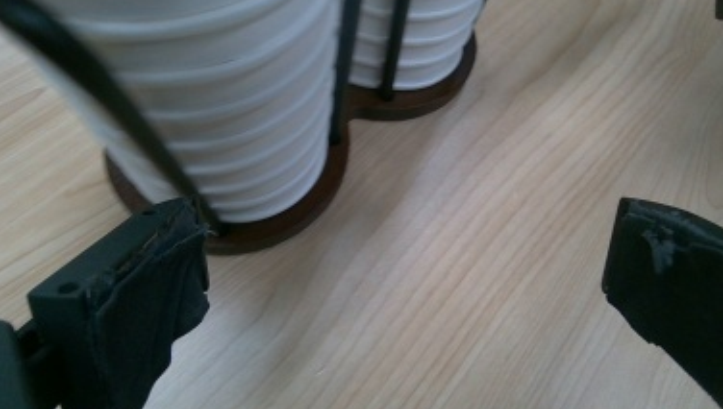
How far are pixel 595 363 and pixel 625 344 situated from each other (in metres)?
0.018

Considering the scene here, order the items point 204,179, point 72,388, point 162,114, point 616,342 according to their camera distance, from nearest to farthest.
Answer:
point 72,388, point 162,114, point 204,179, point 616,342

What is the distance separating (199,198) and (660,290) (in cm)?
12.5

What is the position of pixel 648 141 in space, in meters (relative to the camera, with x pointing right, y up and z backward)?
(0.159, 0.035, -0.230)

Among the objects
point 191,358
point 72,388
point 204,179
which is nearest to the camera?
point 72,388

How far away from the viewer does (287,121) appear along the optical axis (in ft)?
0.423

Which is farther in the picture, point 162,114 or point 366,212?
point 366,212

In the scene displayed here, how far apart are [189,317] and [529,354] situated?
141 millimetres

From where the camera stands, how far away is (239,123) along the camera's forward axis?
11.4 centimetres

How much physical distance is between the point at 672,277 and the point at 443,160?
14.1 centimetres

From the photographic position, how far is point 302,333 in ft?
0.543

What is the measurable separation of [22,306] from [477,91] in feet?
0.761

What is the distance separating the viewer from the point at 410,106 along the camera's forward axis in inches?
8.18

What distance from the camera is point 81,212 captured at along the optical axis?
17.8cm

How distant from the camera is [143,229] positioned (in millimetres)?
76

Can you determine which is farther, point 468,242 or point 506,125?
point 506,125

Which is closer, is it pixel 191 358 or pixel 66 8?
pixel 66 8

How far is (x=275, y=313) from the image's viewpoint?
0.168 m

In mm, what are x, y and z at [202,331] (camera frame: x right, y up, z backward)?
(-62, -49, -162)

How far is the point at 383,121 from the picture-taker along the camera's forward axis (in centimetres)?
21.5

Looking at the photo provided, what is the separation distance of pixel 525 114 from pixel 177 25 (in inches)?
7.69

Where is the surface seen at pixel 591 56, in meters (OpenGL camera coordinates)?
(0.141, 0.091, -0.255)

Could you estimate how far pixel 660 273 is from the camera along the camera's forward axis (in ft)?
0.246
